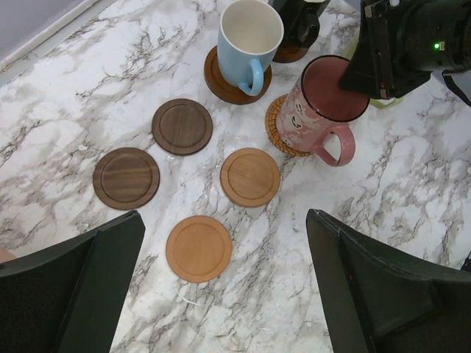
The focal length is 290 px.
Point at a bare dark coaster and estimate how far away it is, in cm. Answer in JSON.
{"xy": [182, 123], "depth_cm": 43.0}
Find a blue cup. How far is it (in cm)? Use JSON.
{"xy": [251, 26], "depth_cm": 40.4}
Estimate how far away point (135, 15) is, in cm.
46.4
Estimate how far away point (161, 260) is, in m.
0.391
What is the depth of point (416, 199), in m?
0.471
